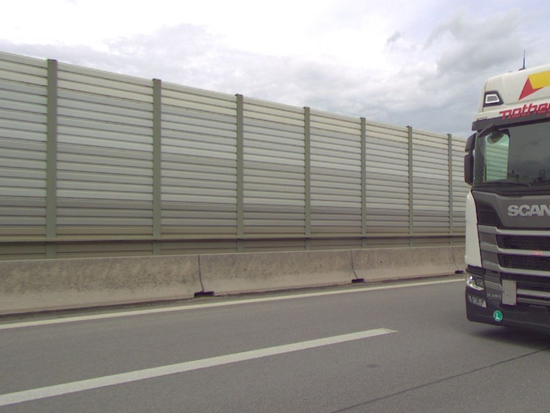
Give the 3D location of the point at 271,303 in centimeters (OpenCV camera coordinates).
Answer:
(-5, 171, 971)

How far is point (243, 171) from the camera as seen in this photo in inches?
498

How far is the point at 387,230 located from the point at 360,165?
207 cm

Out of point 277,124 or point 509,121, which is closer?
point 509,121

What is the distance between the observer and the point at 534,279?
6.30 meters

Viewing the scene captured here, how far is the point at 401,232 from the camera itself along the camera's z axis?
51.2 ft

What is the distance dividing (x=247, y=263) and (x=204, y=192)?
2.05m

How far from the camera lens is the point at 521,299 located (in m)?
6.48

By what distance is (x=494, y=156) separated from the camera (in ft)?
23.6

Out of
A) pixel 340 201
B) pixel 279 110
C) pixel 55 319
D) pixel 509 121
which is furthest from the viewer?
pixel 340 201

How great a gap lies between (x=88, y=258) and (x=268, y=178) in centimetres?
495

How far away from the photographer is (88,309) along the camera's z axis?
907 cm

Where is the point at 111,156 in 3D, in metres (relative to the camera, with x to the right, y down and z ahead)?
(-3.22, -0.95, 11.03)

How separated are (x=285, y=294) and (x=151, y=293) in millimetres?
2642

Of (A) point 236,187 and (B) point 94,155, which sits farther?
(A) point 236,187

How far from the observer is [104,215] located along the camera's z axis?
1088 centimetres

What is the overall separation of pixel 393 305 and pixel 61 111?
7143 mm

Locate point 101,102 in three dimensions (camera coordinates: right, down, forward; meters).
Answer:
(-3.39, -1.98, 10.97)

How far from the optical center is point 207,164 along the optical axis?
12.2m

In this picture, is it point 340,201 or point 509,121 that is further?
point 340,201

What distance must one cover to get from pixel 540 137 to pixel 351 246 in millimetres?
7054

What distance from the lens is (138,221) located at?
442 inches

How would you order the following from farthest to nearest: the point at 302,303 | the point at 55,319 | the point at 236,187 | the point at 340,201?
the point at 340,201 → the point at 236,187 → the point at 302,303 → the point at 55,319
